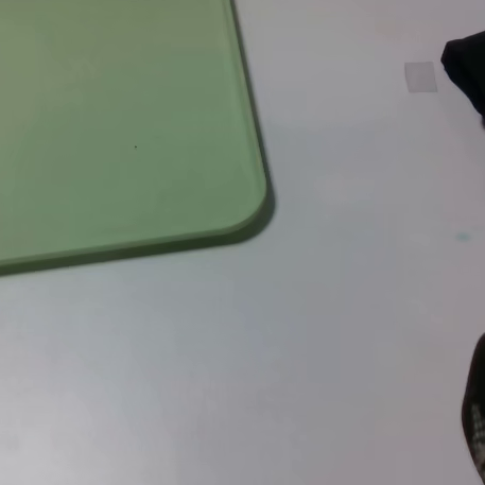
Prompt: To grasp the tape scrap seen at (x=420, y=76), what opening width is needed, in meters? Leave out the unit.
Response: 0.020

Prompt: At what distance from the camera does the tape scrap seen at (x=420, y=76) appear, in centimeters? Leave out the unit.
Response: 46.7

